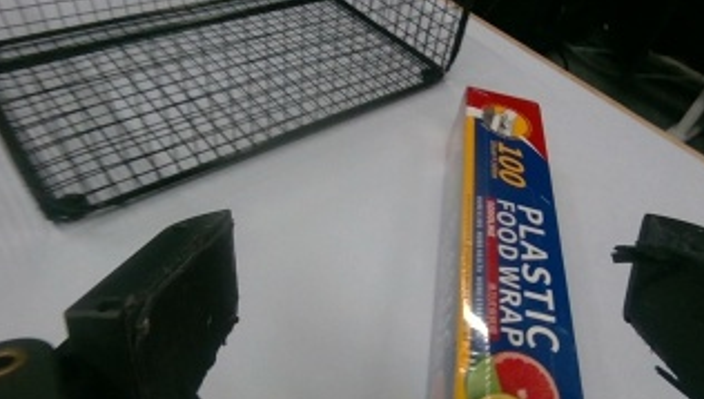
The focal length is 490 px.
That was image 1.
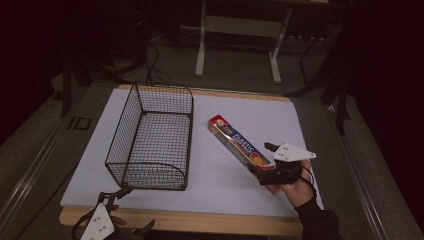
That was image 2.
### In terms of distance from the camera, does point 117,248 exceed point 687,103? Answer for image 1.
nope

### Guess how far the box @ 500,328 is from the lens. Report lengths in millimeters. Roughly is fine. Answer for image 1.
approximately 200 mm

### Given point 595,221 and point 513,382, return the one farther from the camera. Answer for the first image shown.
point 595,221

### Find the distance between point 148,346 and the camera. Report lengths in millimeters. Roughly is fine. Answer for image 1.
approximately 63 mm

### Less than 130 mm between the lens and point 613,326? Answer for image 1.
nope

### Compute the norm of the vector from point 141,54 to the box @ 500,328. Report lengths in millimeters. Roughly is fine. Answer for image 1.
approximately 351 mm

